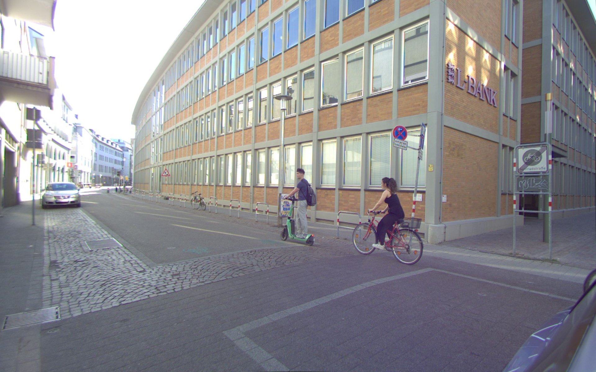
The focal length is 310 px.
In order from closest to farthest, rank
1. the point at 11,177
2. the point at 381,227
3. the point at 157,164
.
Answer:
1. the point at 381,227
2. the point at 11,177
3. the point at 157,164

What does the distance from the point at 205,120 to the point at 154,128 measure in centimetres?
1782

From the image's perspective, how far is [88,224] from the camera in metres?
10.6

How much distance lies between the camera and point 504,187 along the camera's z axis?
13098 millimetres

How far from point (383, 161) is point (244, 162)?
9.51 meters

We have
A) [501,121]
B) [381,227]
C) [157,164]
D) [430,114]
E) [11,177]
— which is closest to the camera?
[381,227]

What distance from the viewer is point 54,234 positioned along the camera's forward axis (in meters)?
8.76

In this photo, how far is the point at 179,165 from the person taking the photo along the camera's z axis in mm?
28175

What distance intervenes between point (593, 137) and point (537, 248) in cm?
2629

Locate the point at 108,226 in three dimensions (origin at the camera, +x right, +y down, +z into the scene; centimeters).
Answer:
(-615, 140, 1024)

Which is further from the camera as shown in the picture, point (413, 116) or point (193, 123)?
point (193, 123)

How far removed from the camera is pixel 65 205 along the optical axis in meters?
18.8

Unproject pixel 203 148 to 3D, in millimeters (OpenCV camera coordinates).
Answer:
(-6822, -2413, 23105)

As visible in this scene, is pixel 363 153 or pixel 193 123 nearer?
pixel 363 153

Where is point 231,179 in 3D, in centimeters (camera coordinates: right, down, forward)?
(-395, -16, 1933)

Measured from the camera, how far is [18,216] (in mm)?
12416

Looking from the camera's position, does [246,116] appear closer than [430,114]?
No

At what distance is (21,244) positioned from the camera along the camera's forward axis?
7134mm

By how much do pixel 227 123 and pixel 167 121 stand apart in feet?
49.0

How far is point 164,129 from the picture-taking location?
107 ft

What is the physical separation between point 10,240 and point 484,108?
15.1 metres

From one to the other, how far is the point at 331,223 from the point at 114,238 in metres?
7.49

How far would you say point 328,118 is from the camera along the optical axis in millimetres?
12615
